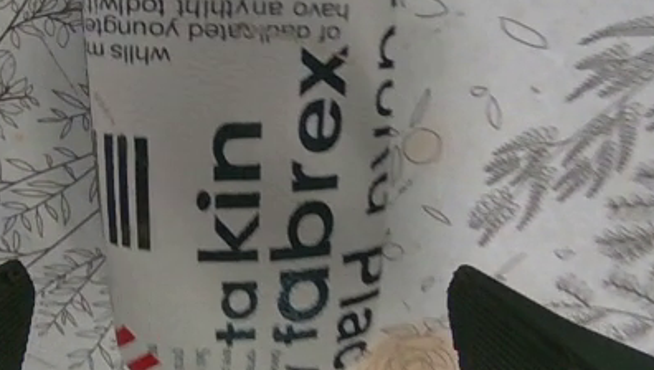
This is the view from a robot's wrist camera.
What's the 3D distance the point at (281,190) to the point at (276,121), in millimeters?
14 millimeters

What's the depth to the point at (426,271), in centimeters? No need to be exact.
19 centimeters

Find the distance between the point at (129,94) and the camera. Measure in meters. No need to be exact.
0.13 meters

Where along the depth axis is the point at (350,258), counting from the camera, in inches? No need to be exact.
6 inches

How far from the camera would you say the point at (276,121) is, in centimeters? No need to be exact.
13 centimeters

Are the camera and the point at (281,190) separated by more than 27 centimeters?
no

